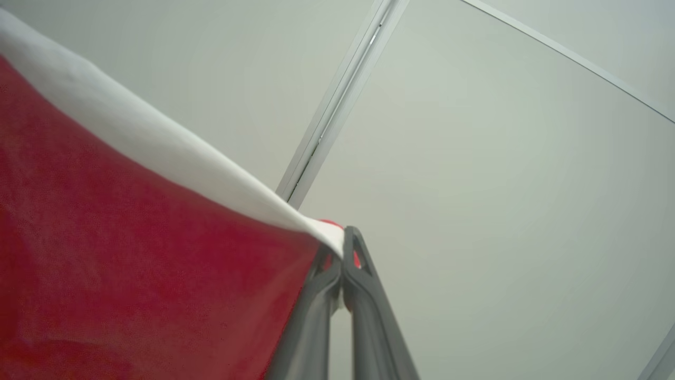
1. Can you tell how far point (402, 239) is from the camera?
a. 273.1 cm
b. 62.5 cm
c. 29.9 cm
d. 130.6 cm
b. 62.5 cm
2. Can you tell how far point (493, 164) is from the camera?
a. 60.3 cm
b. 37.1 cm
a. 60.3 cm
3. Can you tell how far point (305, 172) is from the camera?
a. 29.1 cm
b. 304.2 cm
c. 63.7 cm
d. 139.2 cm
c. 63.7 cm
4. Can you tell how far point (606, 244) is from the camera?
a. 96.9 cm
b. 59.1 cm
b. 59.1 cm
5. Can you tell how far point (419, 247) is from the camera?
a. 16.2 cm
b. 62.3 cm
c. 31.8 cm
b. 62.3 cm
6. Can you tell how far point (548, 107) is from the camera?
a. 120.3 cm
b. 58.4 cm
b. 58.4 cm
